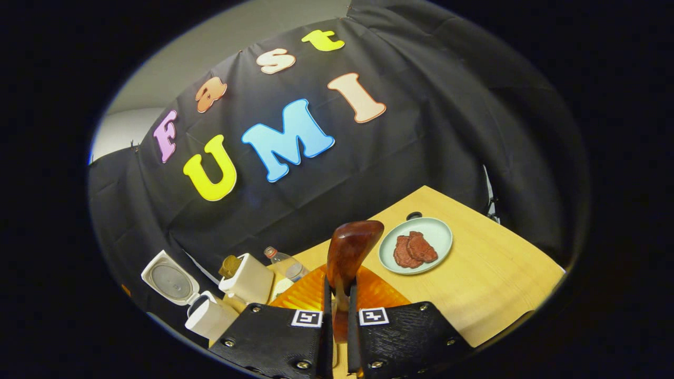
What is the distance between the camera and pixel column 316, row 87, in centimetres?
Its depth is about 63.3 centimetres.

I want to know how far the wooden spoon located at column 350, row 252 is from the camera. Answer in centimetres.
8.5 centimetres or so.

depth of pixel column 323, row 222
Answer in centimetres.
I'd say 81.0 centimetres.

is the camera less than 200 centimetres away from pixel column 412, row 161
Yes.

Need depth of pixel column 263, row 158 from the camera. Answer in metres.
About 0.711 metres.

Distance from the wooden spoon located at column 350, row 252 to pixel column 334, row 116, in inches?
It comes to 28.5 inches.

